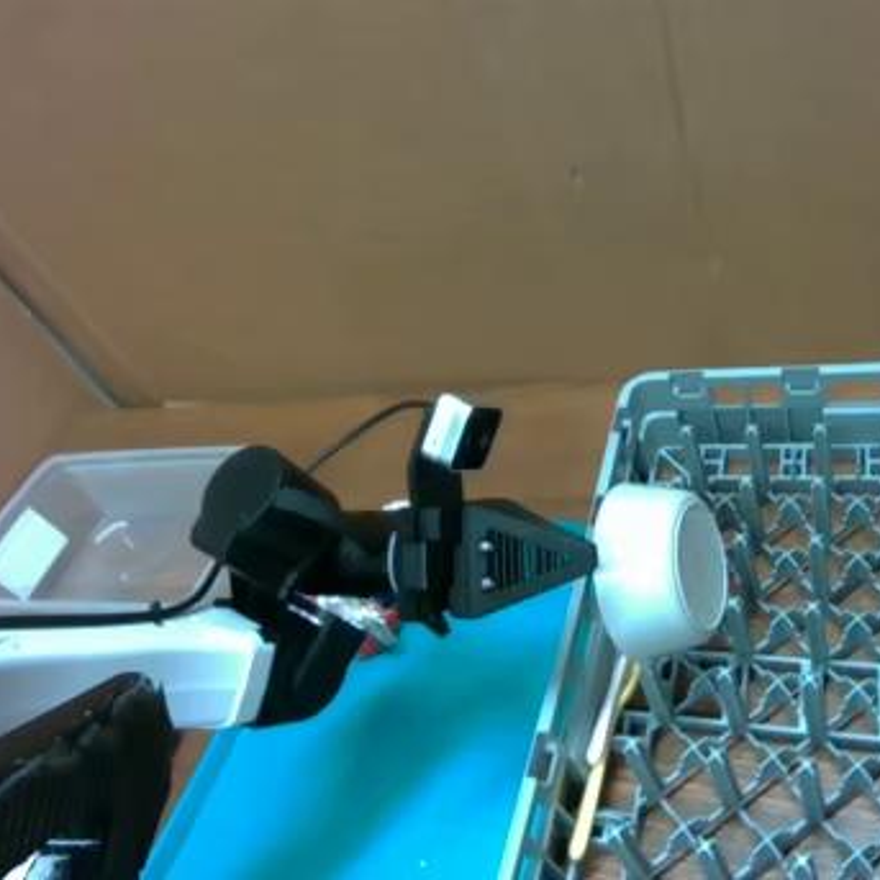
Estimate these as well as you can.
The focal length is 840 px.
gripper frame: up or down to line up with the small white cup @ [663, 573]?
down
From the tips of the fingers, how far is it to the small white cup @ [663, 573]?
~0.414 m
